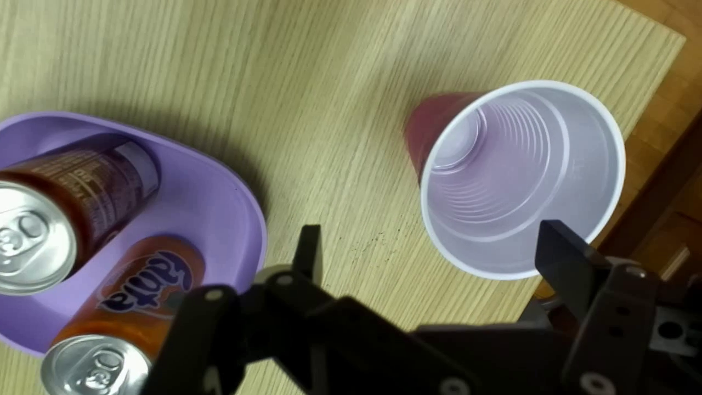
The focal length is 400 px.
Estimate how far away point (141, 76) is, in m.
0.259
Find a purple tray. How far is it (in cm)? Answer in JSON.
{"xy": [210, 206], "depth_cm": 29.0}
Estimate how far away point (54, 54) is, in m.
0.251
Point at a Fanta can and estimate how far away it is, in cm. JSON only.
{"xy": [131, 306], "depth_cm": 21.5}
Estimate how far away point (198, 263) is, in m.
0.290
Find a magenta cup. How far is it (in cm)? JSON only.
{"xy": [515, 181], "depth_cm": 23.6}
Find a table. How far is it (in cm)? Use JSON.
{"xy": [340, 164], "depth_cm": 29.1}
